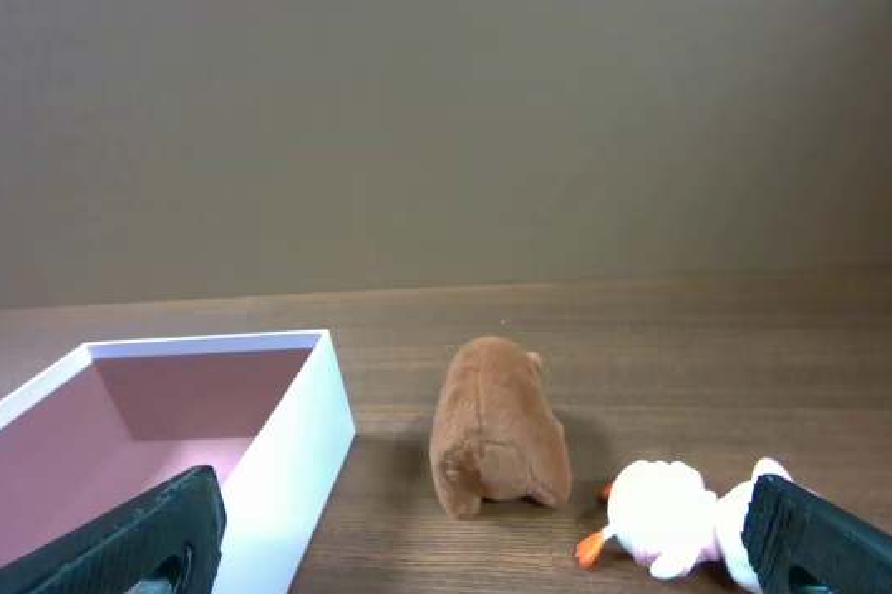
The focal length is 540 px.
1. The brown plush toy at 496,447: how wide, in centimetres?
Something like 7.2cm.
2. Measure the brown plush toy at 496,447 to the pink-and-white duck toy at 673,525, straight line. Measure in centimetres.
I get 9.9cm.
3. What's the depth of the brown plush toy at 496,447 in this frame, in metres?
About 0.300m from the camera.
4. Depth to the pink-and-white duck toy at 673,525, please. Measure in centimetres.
It's roughly 26.4cm from the lens.
